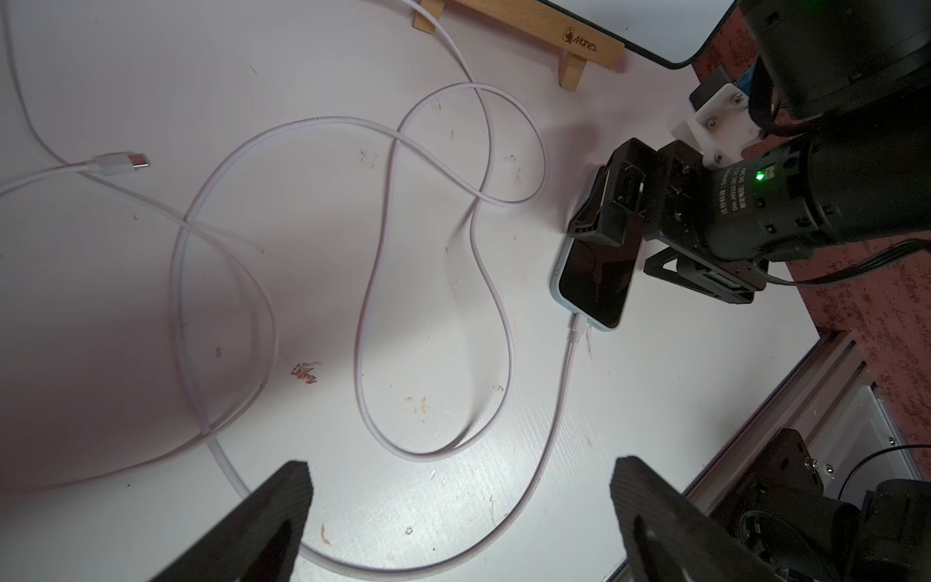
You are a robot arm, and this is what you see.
Aiming the tool tip at the wooden stand located at 586,45 without moving forward requires 11.2 cm right and 13.8 cm up.
The off-center distance of the phone located at 589,283 from the gripper centerline is 11.5 cm right.
Counting only the direction the gripper points, the phone located at 589,283 is ahead of the jaw tips by 20.2 cm.
